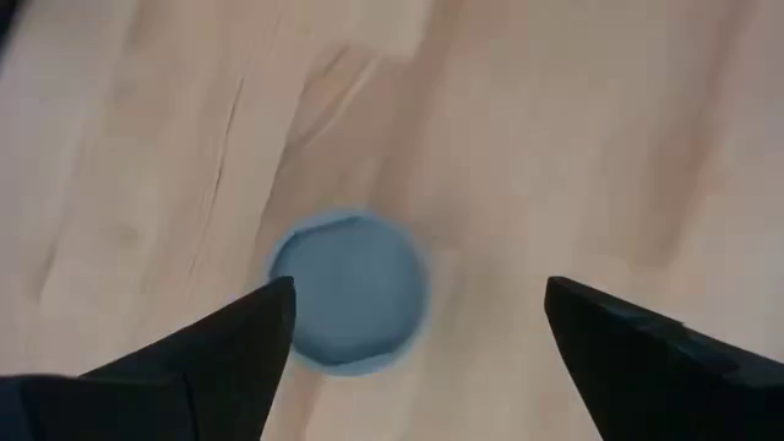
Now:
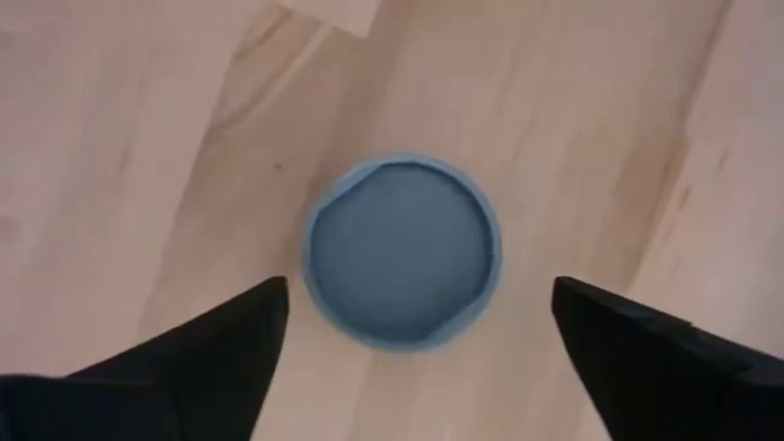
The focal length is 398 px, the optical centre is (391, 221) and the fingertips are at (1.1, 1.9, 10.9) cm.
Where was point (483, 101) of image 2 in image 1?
[515, 109]
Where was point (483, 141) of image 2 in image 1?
[517, 145]
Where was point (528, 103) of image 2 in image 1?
[555, 109]
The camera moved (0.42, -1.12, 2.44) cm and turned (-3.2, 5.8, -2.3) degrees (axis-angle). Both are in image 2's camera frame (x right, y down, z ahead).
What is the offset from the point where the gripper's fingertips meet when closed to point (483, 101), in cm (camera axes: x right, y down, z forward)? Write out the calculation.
In image 1: (515, 109)
Lens distortion: small
Without the rotation = (515, 109) rotated by (3.2, -5.8, 2.3) degrees = (478, 92)
Shift in y = 92 - 101 = -9 px, too small to triangulate
Estimated depth ~ 16.1 cm
Right of the camera = (x - centre x) * depth / focal length = (483 - 391) * 16.1 / 398 = 3.7 cm
Down from the camera = (y - centre y) * depth / focal length = (101 - 221) * 16.1 / 398 = -4.9 cm
From the fingertips = (right, down, depth) - fingertips = (3.7, -4.9, 16.1) - (1.1, 1.9, 10.9) = (2.6, -6.8, 5.2) cm
Between the fingers? no
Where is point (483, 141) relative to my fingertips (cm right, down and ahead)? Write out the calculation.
In image 1: (517, 145)
Lens distortion: small
Without the rotation = (517, 145) rotated by (3.2, -5.8, 2.3) degrees = (478, 128)
Shift in y = 128 - 141 = -13 px
Pixels from centre = 128 - 221 = -93 px
Depth = (focal length * move down - pixels from centre * move ahead) / shift = (398 * (-1.12) - (-93) * 2.44) / (-13) = (-445.76 - (-226.92)) / (-13) = -218.84 / (-13) = 16.8 cm
Right of the camera = (x - centre x) * depth / focal length = (483 - 391) * 16.8 / 398 = 3.9 cm
Down from the camera = (y - centre y) * depth / focal length = (141 - 221) * 16.8 / 398 = -3.4 cm
From the fingertips = (right, down, depth) - fingertips = (3.9, -3.4, 16.8) - (1.1, 1.9, 10.9) = (2.8, -5.3, 5.9) cm
Between the fingers? no
